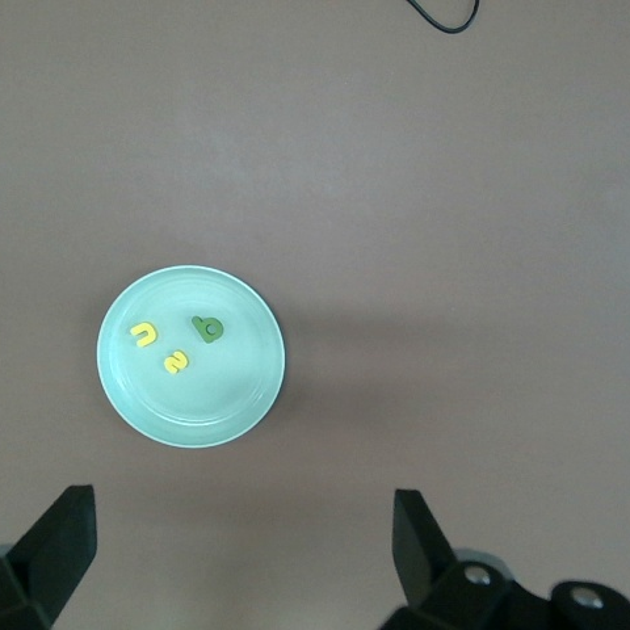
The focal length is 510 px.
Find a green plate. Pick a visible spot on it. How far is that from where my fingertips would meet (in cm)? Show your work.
Where the fingertips would meet: at (249, 501), depth: about 16.4 cm
Green plate: at (192, 356), depth: about 55.8 cm
Forward = object depth - fingertip depth = 55.8 - 16.4 = 39.4 cm
Right of the fingertips: about -8.9 cm
Down from the fingertips: about -1.7 cm
Distance = sqrt(forward^2 + right^2 + down^2) = sqrt(39.4^2 + (-8.9)^2 + (-1.7)^2) = 40.4 cm
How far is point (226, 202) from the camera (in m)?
0.535
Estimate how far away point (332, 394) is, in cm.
56.8
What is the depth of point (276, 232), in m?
0.540
